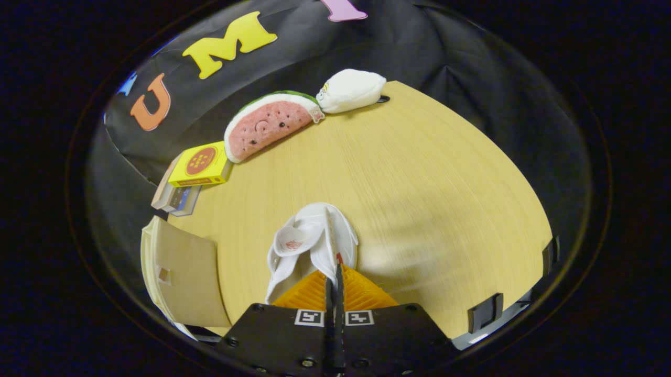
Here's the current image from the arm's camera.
estimated depth of pixel (436, 275) = 15.8 centimeters.
estimated depth of pixel (333, 92) = 35.4 centimeters.
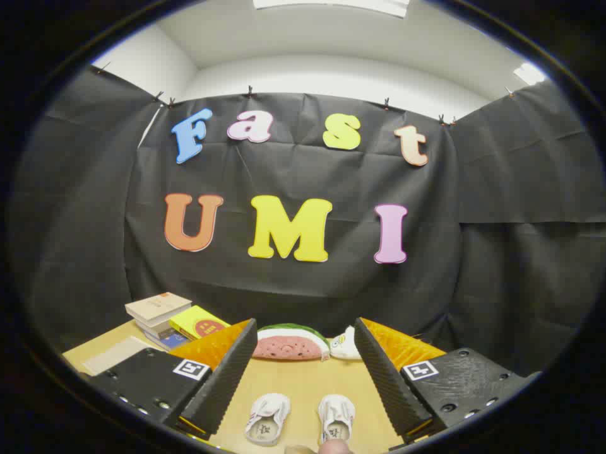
estimated depth of the watermelon-slice cushion @ (290, 343) = 55.4 centimeters.
estimated depth of pixel (312, 173) = 89.5 centimeters.
